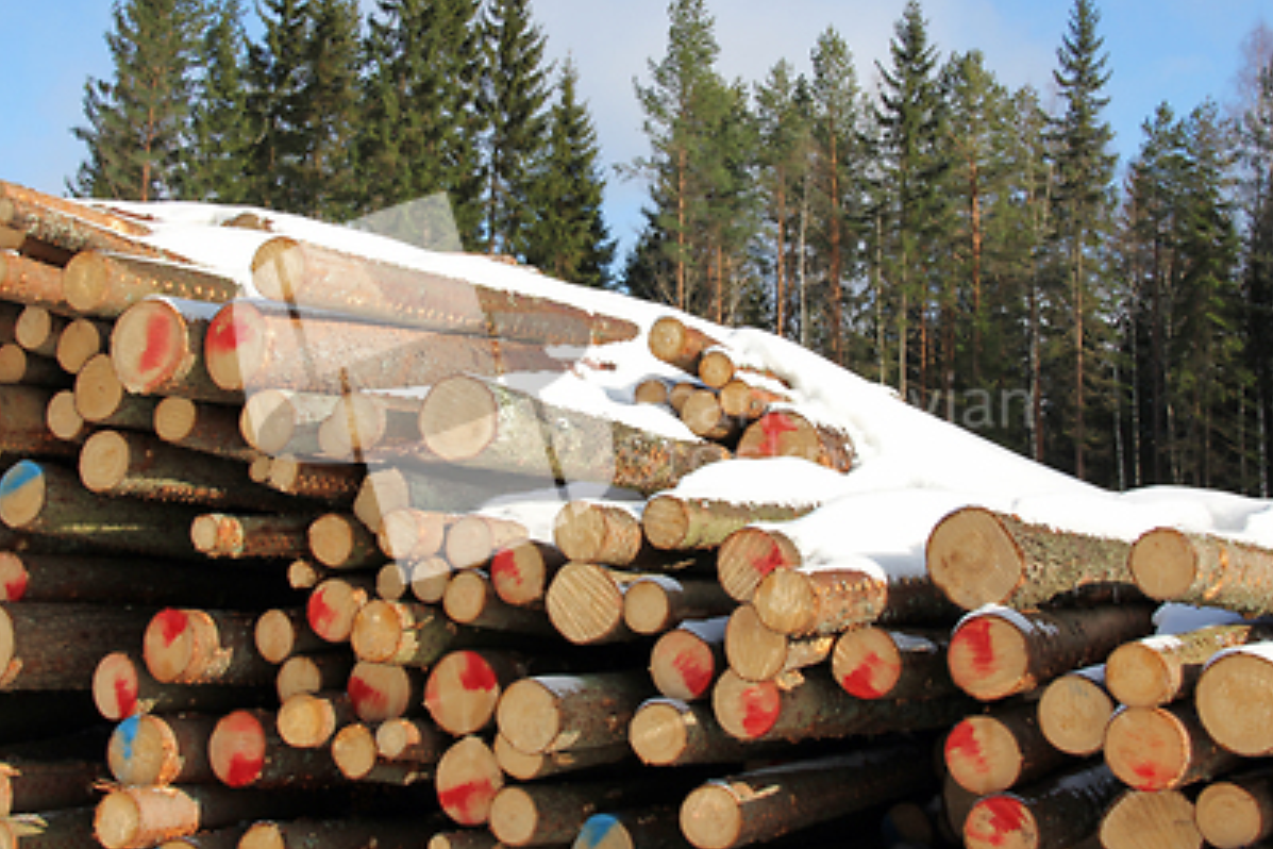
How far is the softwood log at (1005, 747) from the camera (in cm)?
320.3
